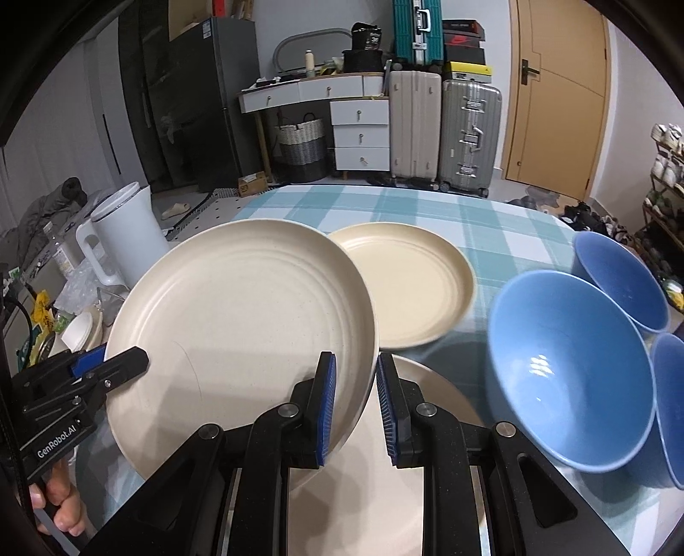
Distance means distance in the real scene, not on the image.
Question: Distance between the spot at pixel (433, 247) and the spot at pixel (278, 341) please
Answer: 0.269m.

Question: Distance between the spot at pixel (378, 120) and the spot at pixel (373, 339) please
Answer: 1.843m.

Question: Distance between the spot at pixel (162, 143) and the spot at pixel (314, 274) please
Answer: 3.082m.

